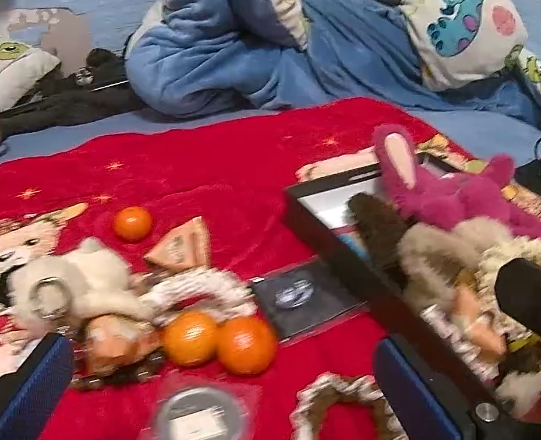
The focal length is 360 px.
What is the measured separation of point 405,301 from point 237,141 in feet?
1.321

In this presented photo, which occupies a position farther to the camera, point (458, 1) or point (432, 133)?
point (458, 1)

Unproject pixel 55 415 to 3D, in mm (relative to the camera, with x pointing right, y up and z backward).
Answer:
(-131, -124, -169)

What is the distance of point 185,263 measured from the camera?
10.95 inches

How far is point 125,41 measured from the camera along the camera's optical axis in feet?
3.273

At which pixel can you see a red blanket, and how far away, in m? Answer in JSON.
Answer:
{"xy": [200, 157], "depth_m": 0.508}

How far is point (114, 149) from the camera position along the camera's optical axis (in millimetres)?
523

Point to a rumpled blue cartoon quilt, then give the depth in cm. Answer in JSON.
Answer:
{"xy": [310, 6], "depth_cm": 76.9}

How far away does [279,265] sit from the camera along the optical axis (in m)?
0.313

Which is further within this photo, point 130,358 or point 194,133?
point 194,133

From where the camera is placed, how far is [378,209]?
12.18 inches

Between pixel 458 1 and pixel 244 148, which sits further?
pixel 458 1

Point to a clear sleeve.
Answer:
[198, 419]

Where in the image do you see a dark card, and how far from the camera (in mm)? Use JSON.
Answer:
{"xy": [296, 294], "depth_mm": 272}

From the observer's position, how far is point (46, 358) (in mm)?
82

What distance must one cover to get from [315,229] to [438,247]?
0.389ft

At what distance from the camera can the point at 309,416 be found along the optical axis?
0.597 ft

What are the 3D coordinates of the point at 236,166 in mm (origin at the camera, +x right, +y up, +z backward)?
(-46, 74, -485)

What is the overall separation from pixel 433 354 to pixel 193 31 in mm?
722

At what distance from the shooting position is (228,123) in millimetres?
616

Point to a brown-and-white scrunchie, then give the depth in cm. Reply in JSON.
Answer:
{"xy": [348, 437], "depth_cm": 17.5}

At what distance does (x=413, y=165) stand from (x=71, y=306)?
347mm

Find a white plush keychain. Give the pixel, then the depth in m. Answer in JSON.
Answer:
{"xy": [83, 282], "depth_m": 0.204}
